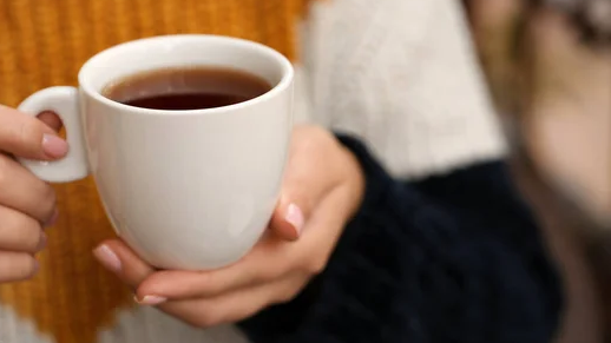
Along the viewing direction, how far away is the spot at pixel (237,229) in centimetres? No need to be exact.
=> The picture puts the spot at pixel (237,229) at a depth of 46 centimeters.
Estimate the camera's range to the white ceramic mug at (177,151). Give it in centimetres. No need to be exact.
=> The camera sees the white ceramic mug at (177,151) at a depth of 42 centimeters.
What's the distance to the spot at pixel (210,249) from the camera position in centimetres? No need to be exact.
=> From the look of it, the spot at pixel (210,249) is 46 centimeters from the camera.
